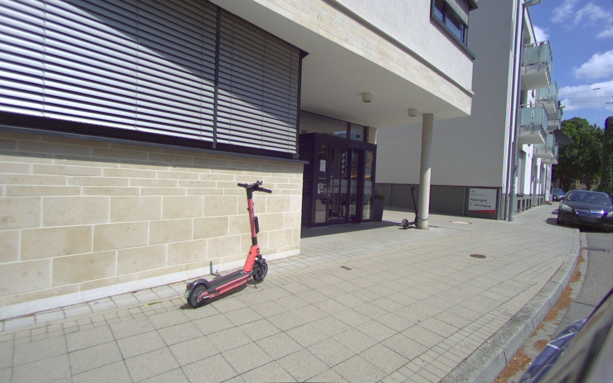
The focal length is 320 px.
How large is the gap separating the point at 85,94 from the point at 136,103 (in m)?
0.47

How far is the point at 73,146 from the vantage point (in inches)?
117

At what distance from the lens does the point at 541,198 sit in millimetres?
26541

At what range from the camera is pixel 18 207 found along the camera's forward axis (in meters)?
2.68

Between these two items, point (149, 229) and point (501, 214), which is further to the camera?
point (501, 214)

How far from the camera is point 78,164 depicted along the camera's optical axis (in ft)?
9.84

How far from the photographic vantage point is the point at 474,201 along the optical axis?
47.1ft

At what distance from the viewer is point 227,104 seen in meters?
4.25

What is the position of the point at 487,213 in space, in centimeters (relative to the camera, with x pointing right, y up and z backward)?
(810, -107, -1385)

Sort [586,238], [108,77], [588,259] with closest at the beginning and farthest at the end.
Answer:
1. [108,77]
2. [588,259]
3. [586,238]

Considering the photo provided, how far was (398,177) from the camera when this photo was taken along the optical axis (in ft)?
61.4

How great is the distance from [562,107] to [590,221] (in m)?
19.1

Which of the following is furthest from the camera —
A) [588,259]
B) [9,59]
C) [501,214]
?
[501,214]

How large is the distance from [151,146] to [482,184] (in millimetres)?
14283

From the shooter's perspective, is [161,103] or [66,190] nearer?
[66,190]

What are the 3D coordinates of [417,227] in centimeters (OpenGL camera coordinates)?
(342, -112, -942)

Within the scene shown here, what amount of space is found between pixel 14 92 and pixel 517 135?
1535cm

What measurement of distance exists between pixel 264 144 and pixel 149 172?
68.8 inches

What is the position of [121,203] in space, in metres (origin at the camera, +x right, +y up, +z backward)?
(-1.88, -0.16, -3.29)

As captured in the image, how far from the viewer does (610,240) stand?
31.5 feet

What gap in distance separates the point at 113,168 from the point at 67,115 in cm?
61

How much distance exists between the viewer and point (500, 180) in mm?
13338

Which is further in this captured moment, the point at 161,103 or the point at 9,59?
the point at 161,103
